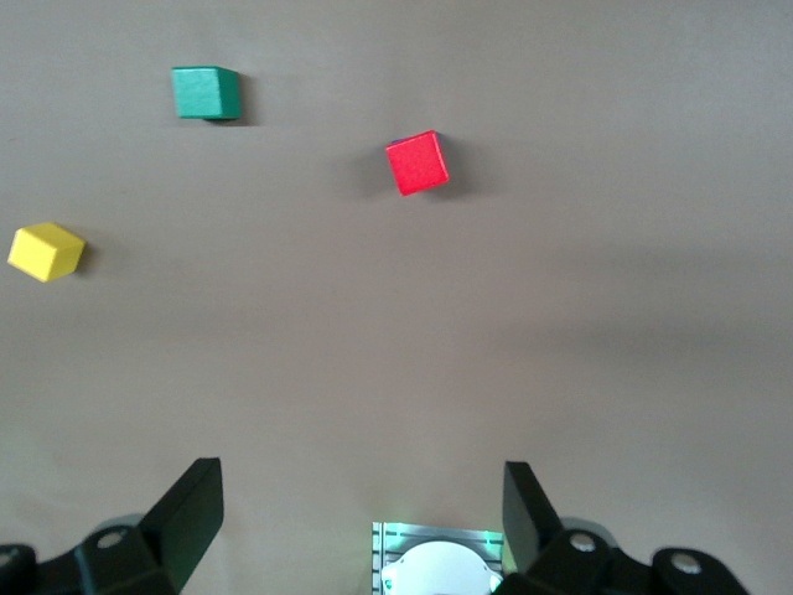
What translation, sideways and vertical only, points the jaws at the red block at (416, 163)?
Answer: The in-plane displacement between the gripper axis and the red block at (416, 163) amounts to 1.2 inches right and 6.3 inches up.
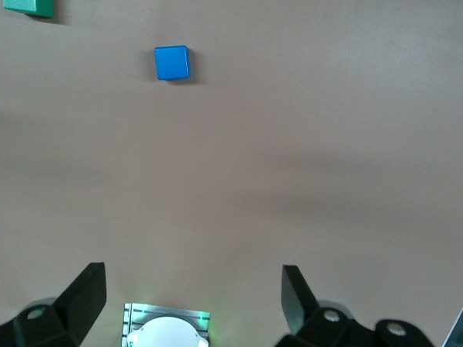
What translation, sideways and vertical only, points the jaws at the blue block at (173, 62)?
Answer: The in-plane displacement between the gripper axis and the blue block at (173, 62) amounts to 2.1 inches left and 7.1 inches up.
